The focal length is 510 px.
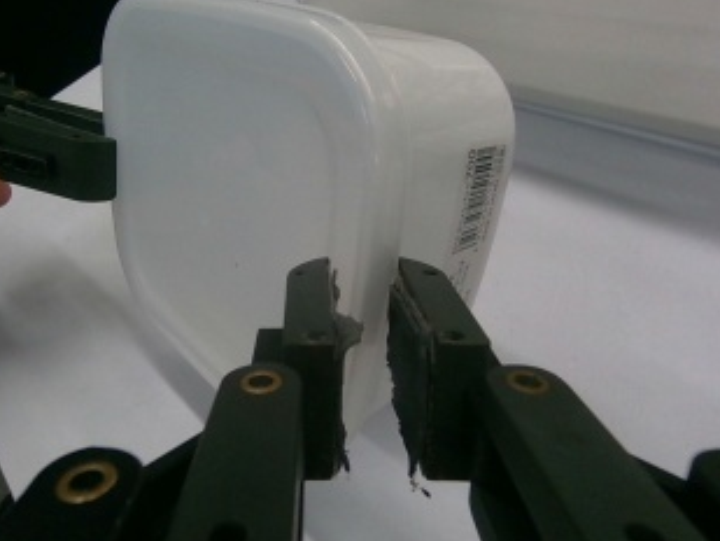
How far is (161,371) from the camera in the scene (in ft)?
0.749

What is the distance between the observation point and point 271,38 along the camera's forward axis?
10.2 cm

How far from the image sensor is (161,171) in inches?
6.29

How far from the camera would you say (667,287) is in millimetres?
200

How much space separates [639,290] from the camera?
20.2 centimetres

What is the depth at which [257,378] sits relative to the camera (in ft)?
0.224

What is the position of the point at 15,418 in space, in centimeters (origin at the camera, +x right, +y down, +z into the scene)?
(-16.6, 7.1, 22.9)

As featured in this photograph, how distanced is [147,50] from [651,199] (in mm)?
206

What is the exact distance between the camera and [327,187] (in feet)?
0.330

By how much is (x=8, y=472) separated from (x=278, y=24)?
229 millimetres

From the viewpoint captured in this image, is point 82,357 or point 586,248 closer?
point 586,248

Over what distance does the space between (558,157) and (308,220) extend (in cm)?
18.4

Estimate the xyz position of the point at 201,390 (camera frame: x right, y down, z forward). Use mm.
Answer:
(-70, 53, 218)

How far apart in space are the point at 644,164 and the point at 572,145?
0.033 metres

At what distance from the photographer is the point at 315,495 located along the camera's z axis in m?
0.181

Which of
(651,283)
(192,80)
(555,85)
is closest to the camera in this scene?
(192,80)

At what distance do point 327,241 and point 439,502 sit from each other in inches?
4.42

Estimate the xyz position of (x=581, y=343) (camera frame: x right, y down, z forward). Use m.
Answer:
(0.081, 0.027, 0.194)

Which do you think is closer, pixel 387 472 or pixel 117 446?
pixel 387 472

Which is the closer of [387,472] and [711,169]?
[387,472]

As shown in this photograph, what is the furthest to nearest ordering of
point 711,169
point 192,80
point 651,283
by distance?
point 711,169 > point 651,283 > point 192,80

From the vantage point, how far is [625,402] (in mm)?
179

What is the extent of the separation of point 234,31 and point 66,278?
0.758ft
